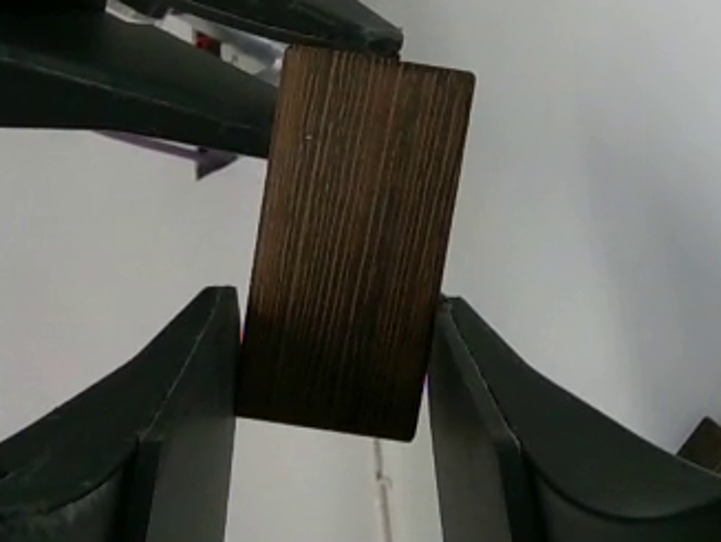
Of the surface at column 364, row 382 and the surface at column 100, row 300, the one sitting further away is the surface at column 100, row 300.
From the lens, the surface at column 283, row 104 is about 13.2 cm away.
The estimated distance from the surface at column 364, row 382 to the surface at column 157, row 221 is 52.4 cm.
Of the surface at column 362, row 221 and the surface at column 534, row 192, the more remote from the camera is the surface at column 534, row 192.
The 3D distance between the surface at column 503, row 76 and the surface at column 100, row 300 comes to 35.7 cm.
The estimated depth of the surface at column 503, row 76 from the camera is 48.3 cm.
distance from the surface at column 362, row 221 to the surface at column 283, row 104 is roughly 2.2 cm
From the viewpoint of this photo, the surface at column 157, row 221 is 63.8 cm away.
